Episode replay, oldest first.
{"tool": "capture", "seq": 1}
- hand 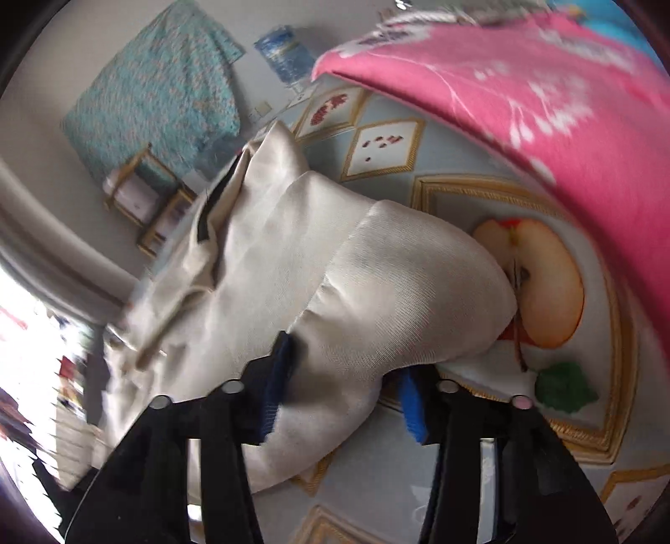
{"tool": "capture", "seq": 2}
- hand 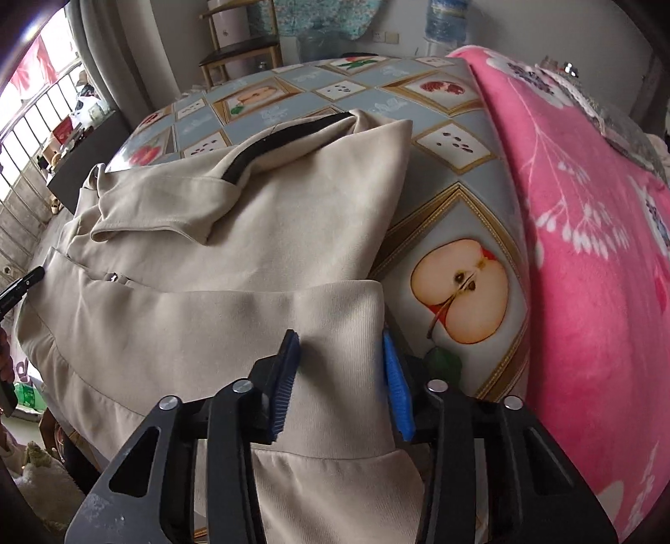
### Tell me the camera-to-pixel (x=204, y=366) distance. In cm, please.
12.0 cm

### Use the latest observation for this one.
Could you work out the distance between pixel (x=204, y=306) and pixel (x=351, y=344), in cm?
9.1 cm

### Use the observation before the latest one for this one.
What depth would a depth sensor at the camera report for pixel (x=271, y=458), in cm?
9.8 cm

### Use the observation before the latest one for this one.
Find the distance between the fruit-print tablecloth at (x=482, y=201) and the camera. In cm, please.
12.6 cm

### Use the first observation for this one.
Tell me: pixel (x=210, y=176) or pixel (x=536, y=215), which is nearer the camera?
Pixel (x=536, y=215)

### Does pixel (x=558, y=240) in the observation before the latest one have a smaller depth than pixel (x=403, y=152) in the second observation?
Yes

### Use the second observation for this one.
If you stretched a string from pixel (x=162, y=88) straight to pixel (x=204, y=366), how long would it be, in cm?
185.4 cm

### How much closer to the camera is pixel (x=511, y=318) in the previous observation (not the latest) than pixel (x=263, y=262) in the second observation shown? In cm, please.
6.1 cm

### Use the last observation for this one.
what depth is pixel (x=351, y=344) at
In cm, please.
11.4 cm

